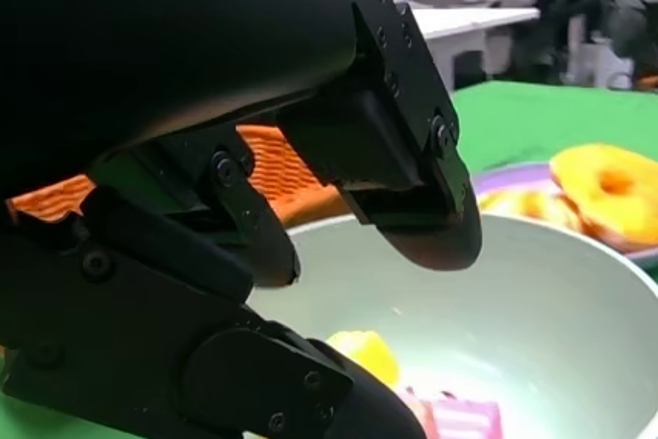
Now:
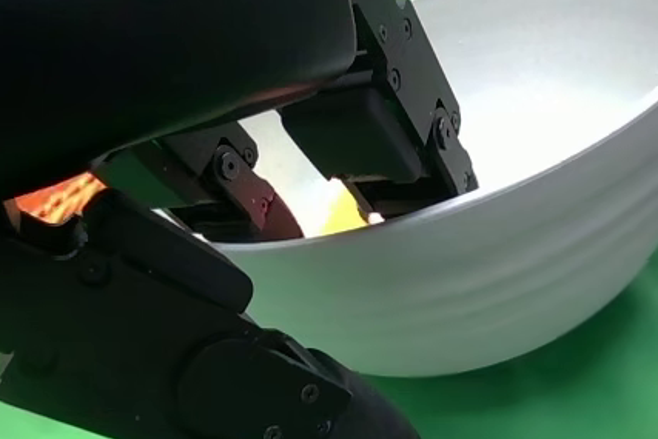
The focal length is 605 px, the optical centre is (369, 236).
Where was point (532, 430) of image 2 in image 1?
out of view
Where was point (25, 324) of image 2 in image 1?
on the gripper
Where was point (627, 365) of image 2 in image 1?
out of view
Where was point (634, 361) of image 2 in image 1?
out of view
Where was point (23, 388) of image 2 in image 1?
on the gripper
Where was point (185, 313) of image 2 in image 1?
on the gripper
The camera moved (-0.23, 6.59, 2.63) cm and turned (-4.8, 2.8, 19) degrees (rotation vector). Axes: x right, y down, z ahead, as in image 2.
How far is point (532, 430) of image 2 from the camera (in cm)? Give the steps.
Same point in image 1: out of view, so can't triangulate
Estimated depth: about 19.0 cm
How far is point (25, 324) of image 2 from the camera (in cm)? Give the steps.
Same point in image 1: it moves with the camera, so can't triangulate
Estimated depth: about 6.4 cm
